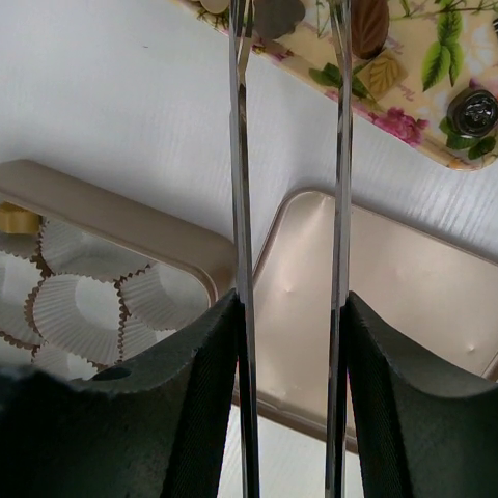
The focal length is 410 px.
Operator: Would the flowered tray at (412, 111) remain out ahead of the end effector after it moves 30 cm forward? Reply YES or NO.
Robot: NO.
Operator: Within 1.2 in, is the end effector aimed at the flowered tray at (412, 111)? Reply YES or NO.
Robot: NO.
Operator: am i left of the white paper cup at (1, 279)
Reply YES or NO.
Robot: NO.
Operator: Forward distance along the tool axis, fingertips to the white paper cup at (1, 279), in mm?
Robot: ~96 mm.
